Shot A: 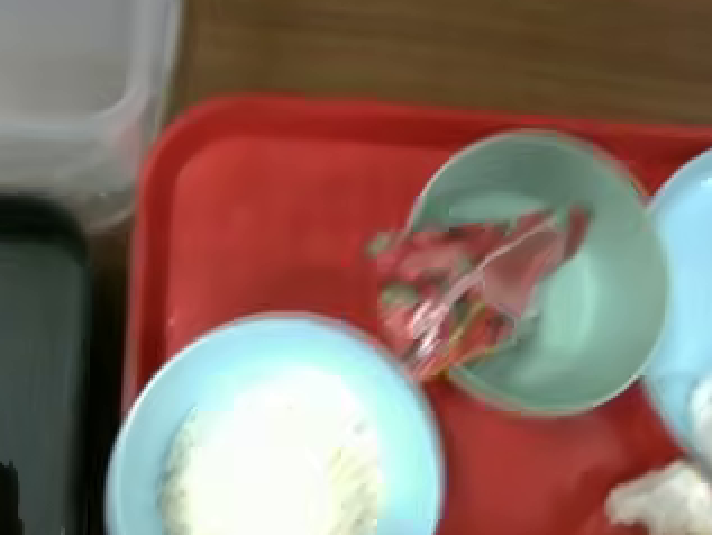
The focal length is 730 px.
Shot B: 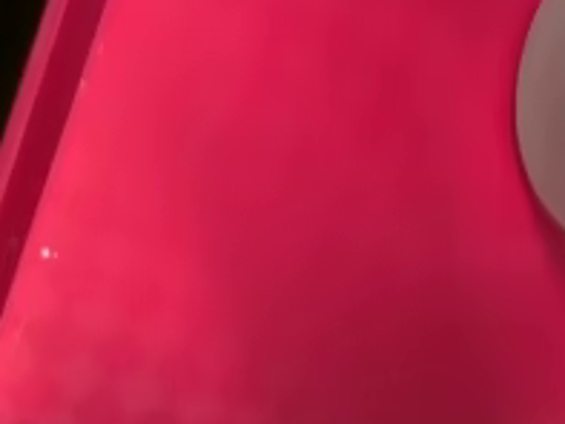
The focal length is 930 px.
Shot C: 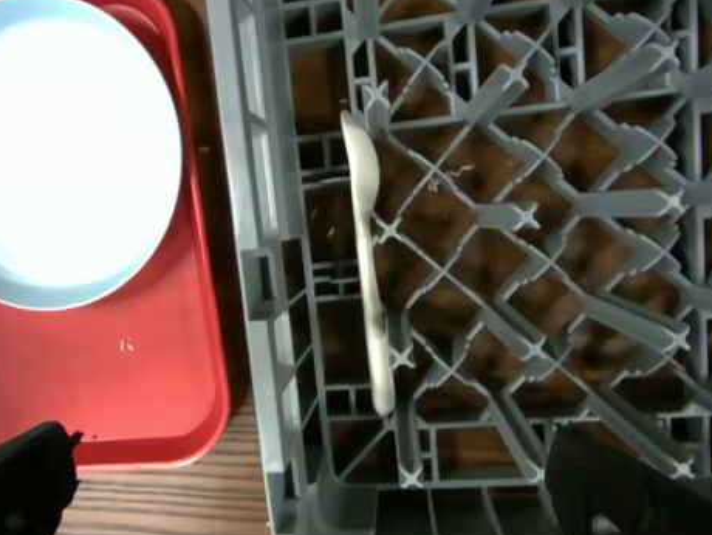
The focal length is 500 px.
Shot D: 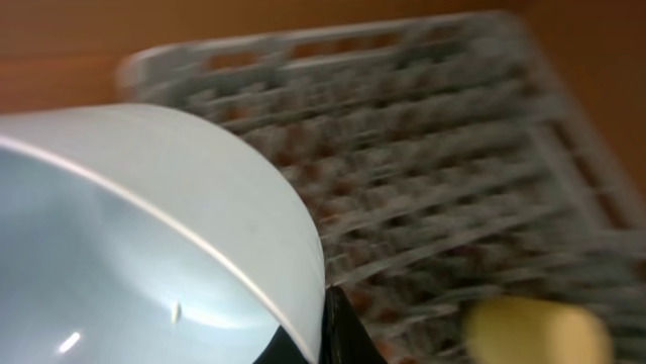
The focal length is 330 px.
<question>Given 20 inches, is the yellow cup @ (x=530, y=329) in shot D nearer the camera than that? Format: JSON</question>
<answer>{"result": true}</answer>
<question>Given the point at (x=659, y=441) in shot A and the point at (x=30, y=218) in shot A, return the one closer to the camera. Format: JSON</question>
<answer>{"result": "point at (x=30, y=218) in shot A"}</answer>
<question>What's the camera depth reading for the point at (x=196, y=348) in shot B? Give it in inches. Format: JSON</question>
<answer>{"result_in": 9.8}</answer>
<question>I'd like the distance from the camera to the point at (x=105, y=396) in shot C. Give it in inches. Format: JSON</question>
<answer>{"result_in": 12.3}</answer>
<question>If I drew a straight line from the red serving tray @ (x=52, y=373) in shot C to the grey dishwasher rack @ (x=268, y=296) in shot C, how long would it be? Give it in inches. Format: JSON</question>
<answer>{"result_in": 8.0}</answer>
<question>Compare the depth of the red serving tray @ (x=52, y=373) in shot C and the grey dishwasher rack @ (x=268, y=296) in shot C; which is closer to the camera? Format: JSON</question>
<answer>{"result": "grey dishwasher rack"}</answer>
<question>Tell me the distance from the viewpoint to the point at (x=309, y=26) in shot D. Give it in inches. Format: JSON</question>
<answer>{"result_in": 17.4}</answer>
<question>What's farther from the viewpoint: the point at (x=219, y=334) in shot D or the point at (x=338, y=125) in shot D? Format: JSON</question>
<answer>{"result": "point at (x=338, y=125) in shot D"}</answer>
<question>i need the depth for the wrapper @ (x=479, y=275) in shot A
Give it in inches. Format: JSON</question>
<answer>{"result_in": 11.8}</answer>
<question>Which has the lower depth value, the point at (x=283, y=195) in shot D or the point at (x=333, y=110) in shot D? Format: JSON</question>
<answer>{"result": "point at (x=283, y=195) in shot D"}</answer>
